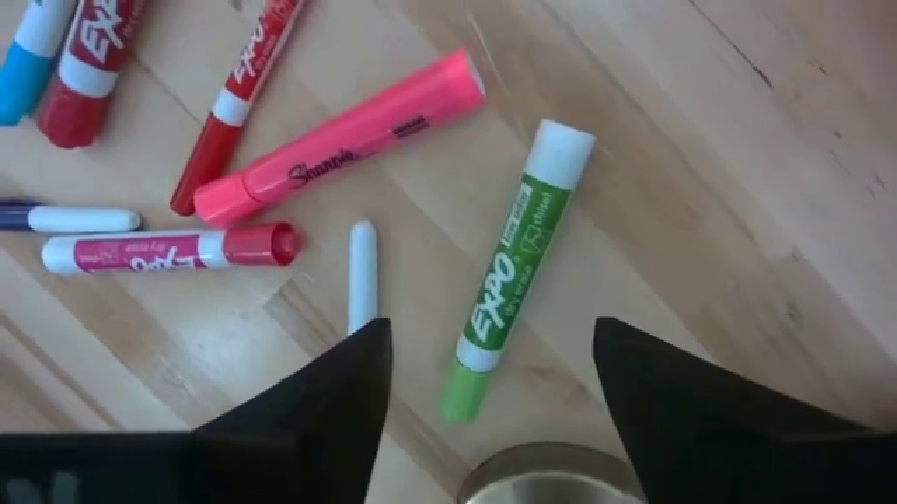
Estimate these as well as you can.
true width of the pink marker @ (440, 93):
16 mm
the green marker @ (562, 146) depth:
141 mm
